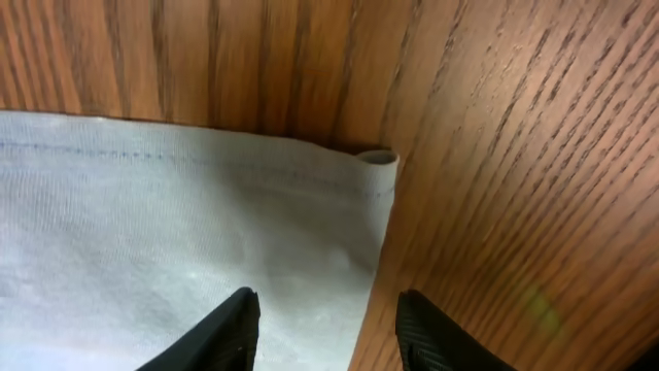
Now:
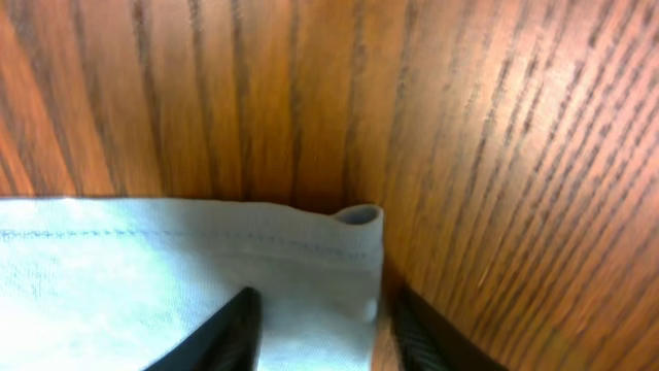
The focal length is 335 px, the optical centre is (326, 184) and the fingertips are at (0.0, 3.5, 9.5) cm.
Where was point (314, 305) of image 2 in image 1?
[324, 241]
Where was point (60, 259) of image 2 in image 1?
[88, 176]
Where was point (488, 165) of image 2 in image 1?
[512, 128]
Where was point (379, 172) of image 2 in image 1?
[414, 123]
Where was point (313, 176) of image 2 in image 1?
[354, 121]
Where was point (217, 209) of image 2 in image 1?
[245, 141]
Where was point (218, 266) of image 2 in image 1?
[238, 197]
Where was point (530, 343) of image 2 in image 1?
[517, 299]
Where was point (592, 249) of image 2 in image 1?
[587, 215]
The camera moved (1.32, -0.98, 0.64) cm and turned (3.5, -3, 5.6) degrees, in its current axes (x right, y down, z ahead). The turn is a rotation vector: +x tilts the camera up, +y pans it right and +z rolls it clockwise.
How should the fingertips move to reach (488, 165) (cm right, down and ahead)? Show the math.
Match in image 1: (512, 128)
Lens distortion: small
Without the rotation = (512, 128) rotated by (-3.5, 3, -5.6) degrees = (528, 128)
Disparity in x = 528 - 488 = 40 px
Pixels from centre = 528 - 326 = 202 px
Depth = (focal length * move right - pixels from centre * move ahead) / disparity = (335 * 1.32 - 202 * 0.64) / 40 = (442.2 - 129.28) / 40 = 312.92 / 40 = 7.8 cm
Right of the camera = (x - centre x) * depth / focal length = (488 - 326) * 7.8 / 335 = 3.8 cm
Down from the camera = (y - centre y) * depth / focal length = (165 - 184) * 7.8 / 335 = -0.4 cm
Offset = (right, down, depth) - fingertips = (3.8, -0.4, 7.8) - (0.0, 3.5, 9.5) = (3.8, -3.9, -1.7) cm
Is that point where the fingertips would close? no
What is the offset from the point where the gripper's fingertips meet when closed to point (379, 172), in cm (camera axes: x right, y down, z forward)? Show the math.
Match in image 1: (414, 123)
Lens distortion: small
Without the rotation = (414, 123) rotated by (-3.5, 3, -5.6) degrees = (427, 134)
Disparity in x = 427 - 379 = 48 px
Pixels from centre = 427 - 326 = 101 px
Depth = (focal length * move right - pixels from centre * move ahead) / disparity = (335 * 1.32 - 101 * 0.64) / 48 = (442.2 - 64.64) / 48 = 377.56 / 48 = 7.9 cm
Right of the camera = (x - centre x) * depth / focal length = (379 - 326) * 7.9 / 335 = 1.2 cm
Down from the camera = (y - centre y) * depth / focal length = (172 - 184) * 7.9 / 335 = -0.3 cm
Offset = (right, down, depth) - fingertips = (1.2, -0.3, 7.9) - (0.0, 3.5, 9.5) = (1.2, -3.8, -1.6) cm
Is that point where the fingertips would close? no
